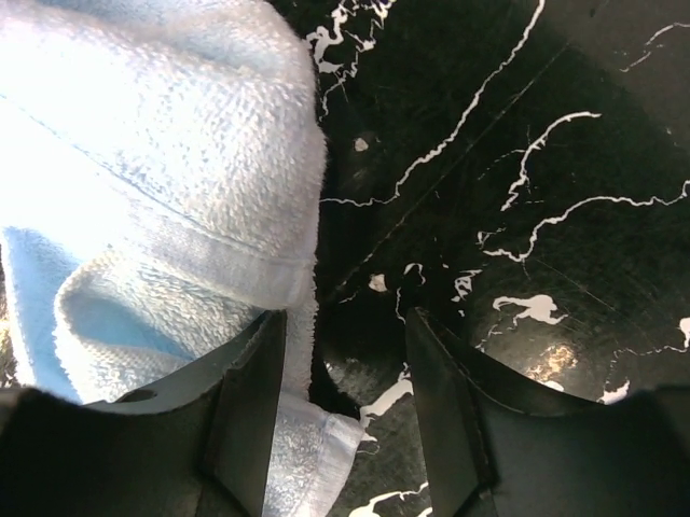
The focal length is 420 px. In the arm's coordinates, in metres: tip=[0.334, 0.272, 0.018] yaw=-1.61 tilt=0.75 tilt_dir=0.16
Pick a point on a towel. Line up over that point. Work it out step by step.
Towel: at (164, 150)
Where the gripper would land: (348, 312)
Offset right in the image ≈ -0.039 m
Offset up in the image ≈ 0.055 m
Image right, in the arm's axes = (cos(yaw), sin(yaw)) = (cos(-1.61), sin(-1.61)) = (-0.039, -0.999)
Image up, in the arm's axes = (-sin(yaw), cos(yaw)) = (0.999, -0.039)
Move = offset right · image right + offset up · image up = -0.039 · (-0.039, -0.999) + 0.055 · (0.999, -0.039) = (0.056, 0.037) m
New position = tip + move = (0.334, 0.272) + (0.056, 0.037) = (0.390, 0.309) m
Distance to move = √(0.056² + 0.037²) = 0.067 m
Already lined up (within 0.02 m)? 0.067 ≥ 0.02, so no
